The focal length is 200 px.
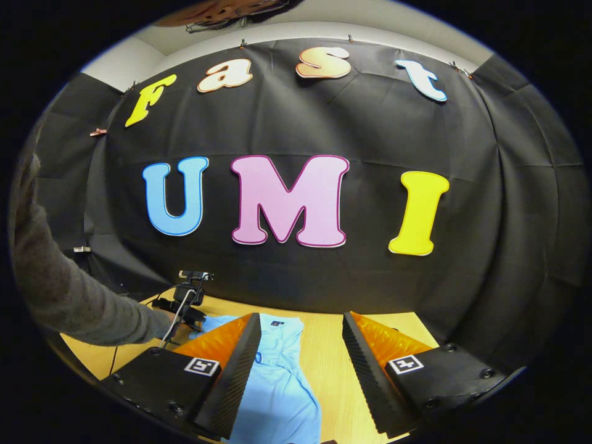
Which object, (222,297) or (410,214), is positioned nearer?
(410,214)

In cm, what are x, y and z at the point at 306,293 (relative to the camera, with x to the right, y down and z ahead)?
(3.8, 29.4, 66.9)

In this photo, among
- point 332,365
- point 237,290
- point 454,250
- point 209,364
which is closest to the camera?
point 209,364

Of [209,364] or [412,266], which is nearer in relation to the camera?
[209,364]

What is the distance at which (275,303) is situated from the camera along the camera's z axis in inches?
27.78

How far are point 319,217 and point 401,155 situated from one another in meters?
0.355

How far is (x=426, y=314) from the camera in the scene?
0.590 m

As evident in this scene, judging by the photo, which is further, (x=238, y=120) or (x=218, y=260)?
(x=218, y=260)

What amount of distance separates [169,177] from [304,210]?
0.514 metres

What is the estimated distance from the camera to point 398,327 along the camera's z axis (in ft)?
1.736

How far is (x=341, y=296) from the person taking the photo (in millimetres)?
653

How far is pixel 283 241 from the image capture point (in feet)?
2.044

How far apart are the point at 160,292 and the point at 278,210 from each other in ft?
2.401

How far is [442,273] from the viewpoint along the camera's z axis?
56.0 centimetres

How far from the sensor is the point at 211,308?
663mm

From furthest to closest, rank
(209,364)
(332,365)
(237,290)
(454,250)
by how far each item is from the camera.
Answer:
(237,290) → (454,250) → (332,365) → (209,364)

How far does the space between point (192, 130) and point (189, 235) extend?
44.7 centimetres

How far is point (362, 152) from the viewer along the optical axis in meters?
0.549

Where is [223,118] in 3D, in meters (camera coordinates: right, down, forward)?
(-0.259, -0.422, 0.579)

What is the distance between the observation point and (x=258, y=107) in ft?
1.859

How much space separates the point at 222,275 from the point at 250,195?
36.8 cm

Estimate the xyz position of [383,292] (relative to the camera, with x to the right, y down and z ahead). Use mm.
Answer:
(316, 289, 623)

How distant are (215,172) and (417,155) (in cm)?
67.0
